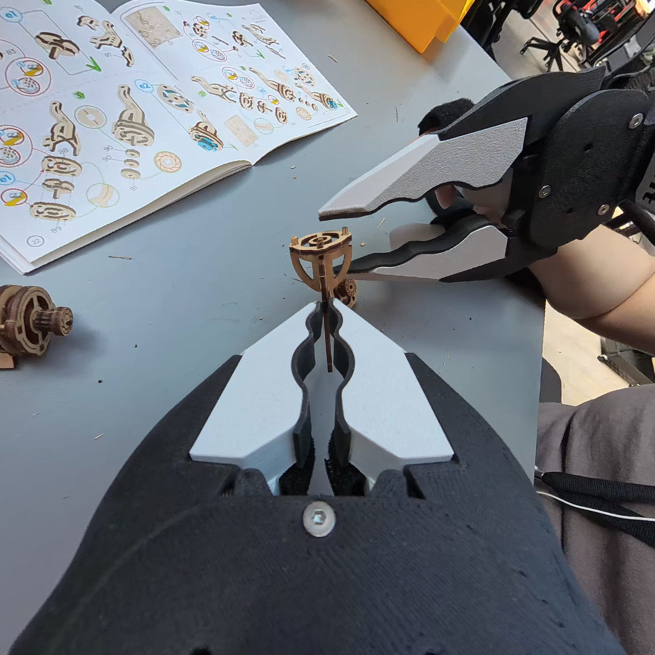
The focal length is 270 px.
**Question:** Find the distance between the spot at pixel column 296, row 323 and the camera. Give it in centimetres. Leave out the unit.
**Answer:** 11.3

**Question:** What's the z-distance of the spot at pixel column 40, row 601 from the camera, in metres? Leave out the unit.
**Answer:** 0.105

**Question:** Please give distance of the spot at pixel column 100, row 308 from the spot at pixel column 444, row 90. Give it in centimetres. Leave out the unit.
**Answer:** 49.8

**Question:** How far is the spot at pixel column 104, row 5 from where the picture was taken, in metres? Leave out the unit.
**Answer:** 0.198

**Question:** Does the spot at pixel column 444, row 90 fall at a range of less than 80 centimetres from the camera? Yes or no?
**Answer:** Yes.

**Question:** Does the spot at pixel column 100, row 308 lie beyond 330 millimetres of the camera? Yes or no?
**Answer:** No.

